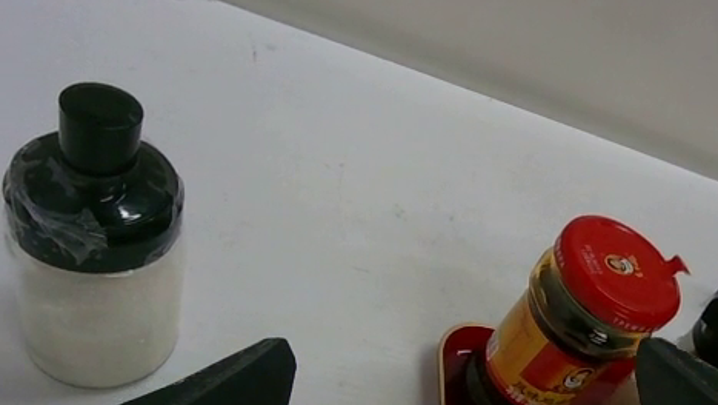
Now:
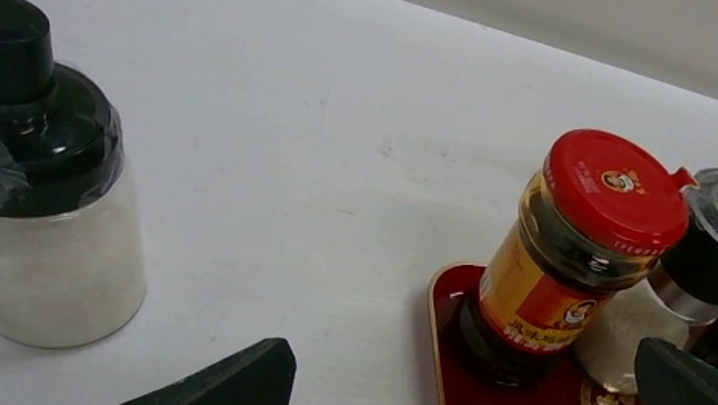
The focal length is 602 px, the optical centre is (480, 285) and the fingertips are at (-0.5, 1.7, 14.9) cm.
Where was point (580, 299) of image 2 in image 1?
[579, 367]
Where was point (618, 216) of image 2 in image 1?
[618, 296]
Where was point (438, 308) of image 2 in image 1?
[447, 365]
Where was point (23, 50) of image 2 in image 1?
[119, 134]
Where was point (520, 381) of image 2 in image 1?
out of view
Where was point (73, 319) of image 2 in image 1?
[114, 362]
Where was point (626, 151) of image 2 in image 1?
[628, 238]
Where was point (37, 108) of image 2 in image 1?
[118, 180]
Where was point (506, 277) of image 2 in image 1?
[513, 342]
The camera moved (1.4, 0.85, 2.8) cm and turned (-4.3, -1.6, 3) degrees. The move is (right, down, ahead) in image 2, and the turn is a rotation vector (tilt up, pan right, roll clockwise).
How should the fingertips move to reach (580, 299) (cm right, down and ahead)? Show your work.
Match in image 1: (579, 367)
Lens distortion: small
With the camera's turn undone = (579, 367) rotated by (4.3, 1.6, -3) degrees = (599, 316)
Shift in x = 599 − 580 = 19 px
Pixels from centre = 599 − 480 = 119 px
Depth = (focal length × move right − pixels from centre × move ahead) / shift = (602 × 1.4 − 119 × 2.8) / 19 = (842.8 − 333.2) / 19 = 509.6 / 19 = 26.8 cm
Right of the camera = (x − centre x) × depth / focal length = (580 − 480) × 26.8 / 602 = 4.5 cm
Down from the camera = (y − centre y) × depth / focal length = (299 − 285) × 26.8 / 602 = 0.6 cm
Offset = (right, down, depth) − fingertips = (4.5, 0.6, 26.8) − (-0.5, 1.7, 14.9) = (5.0, -1.1, 11.9) cm
Between the fingers? no
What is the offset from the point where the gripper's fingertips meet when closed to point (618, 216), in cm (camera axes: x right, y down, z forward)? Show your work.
Match in image 1: (618, 296)
Lens distortion: small
With the camera's turn undone = (618, 296) rotated by (4.3, 1.6, -3) degrees = (635, 243)
Shift in y = 243 − 216 = 27 px
Pixels from centre = 243 − 285 = -42 px
Depth = (focal length × move down − pixels from centre × move ahead) / shift = (602 × 0.85 − (-42) × 2.8) / 27 = (511.7 − (-117.6)) / 27 = 629.3 / 27 = 23.3 cm
Right of the camera = (x − centre x) × depth / focal length = (618 − 480) × 23.3 / 602 = 5.3 cm
Down from the camera = (y − centre y) × depth / focal length = (216 − 285) × 23.3 / 602 = -2.7 cm
Offset = (right, down, depth) − fingertips = (5.3, -2.7, 23.3) − (-0.5, 1.7, 14.9) = (5.8, -4.4, 8.4) cm
Between the fingers? no
